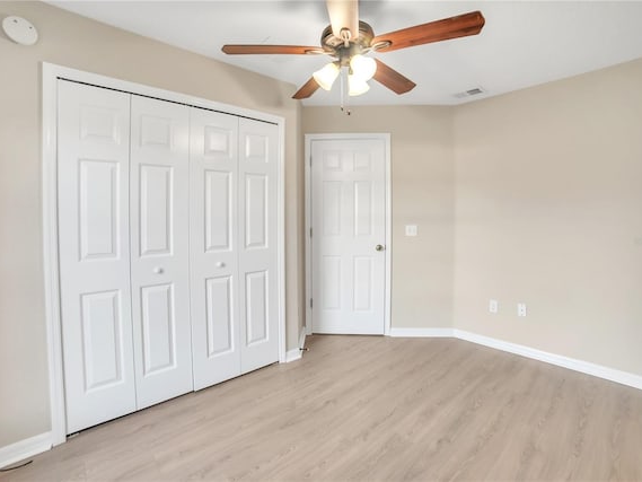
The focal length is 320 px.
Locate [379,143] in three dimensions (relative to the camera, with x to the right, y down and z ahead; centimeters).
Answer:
(62, -102, 338)

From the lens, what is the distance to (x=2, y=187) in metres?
1.58

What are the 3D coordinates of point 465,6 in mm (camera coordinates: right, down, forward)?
(772, -1257, 1727)

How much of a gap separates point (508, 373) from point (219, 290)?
94.5 inches

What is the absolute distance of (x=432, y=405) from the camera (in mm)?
2145

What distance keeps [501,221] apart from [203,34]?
292 cm

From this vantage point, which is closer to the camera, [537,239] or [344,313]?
[537,239]

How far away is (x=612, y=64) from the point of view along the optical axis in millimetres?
2453

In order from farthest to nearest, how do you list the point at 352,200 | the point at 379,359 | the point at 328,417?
the point at 352,200
the point at 379,359
the point at 328,417

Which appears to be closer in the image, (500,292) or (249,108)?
(249,108)

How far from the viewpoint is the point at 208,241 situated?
2.31 meters

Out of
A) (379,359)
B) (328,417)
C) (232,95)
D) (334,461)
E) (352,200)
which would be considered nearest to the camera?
(334,461)

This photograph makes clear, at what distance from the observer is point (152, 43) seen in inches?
80.4

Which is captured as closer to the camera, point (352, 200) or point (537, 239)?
point (537, 239)

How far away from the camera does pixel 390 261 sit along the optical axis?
3431mm

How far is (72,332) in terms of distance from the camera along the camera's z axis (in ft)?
5.87

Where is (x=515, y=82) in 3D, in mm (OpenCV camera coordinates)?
(1672, -1362, 2790)

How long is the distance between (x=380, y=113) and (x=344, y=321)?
7.37 feet

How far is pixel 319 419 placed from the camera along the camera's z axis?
78.5 inches

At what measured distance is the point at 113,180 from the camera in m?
1.90

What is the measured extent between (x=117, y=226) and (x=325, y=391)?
5.87 ft

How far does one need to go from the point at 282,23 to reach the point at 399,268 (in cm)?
246

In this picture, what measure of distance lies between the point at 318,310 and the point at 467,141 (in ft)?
7.71
